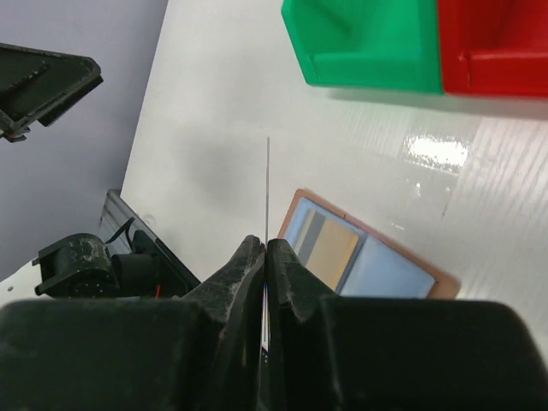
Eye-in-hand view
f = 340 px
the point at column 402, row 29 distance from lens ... 10 in
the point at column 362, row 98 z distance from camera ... 11 in
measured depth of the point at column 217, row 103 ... 18 in
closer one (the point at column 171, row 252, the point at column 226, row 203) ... the point at column 226, row 203
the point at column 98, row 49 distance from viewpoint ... 24 in
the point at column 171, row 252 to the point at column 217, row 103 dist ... 9 in
